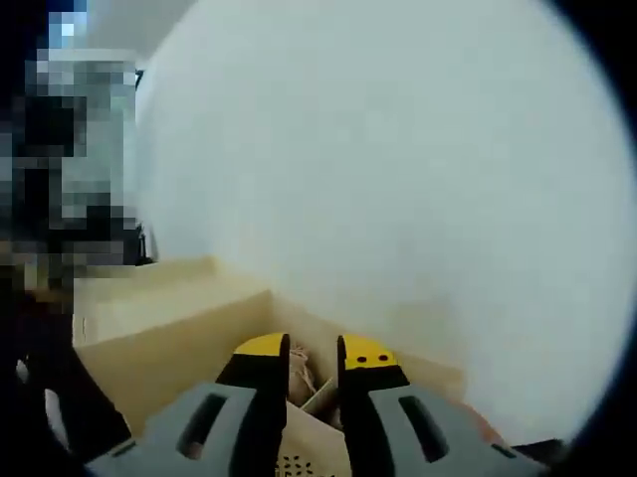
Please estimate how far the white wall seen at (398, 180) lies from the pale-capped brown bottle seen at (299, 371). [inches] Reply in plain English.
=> The distance is about 8.0 inches.
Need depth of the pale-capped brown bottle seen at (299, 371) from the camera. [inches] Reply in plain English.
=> Somewhere near 7.3 inches.
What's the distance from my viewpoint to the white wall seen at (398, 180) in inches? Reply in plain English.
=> 6.0 inches from the camera.
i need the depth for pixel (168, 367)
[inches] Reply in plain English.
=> I'd estimate 5.1 inches.
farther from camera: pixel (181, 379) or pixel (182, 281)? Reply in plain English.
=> Pixel (182, 281), by depth.
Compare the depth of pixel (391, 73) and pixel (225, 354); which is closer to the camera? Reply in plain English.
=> Pixel (391, 73) is nearer.
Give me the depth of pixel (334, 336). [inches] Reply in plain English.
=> Roughly 7.7 inches.
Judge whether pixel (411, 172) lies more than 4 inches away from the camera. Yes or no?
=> yes
